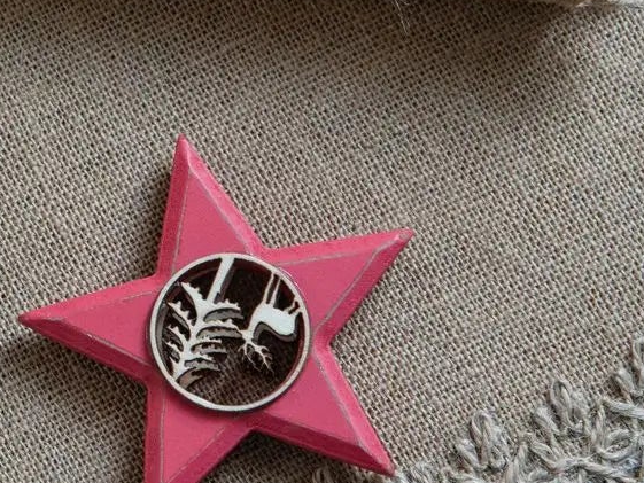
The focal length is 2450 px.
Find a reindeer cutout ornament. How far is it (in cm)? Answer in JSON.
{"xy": [229, 337], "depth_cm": 57.0}
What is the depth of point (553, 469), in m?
0.57
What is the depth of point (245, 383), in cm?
57.0
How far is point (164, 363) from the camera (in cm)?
56.6
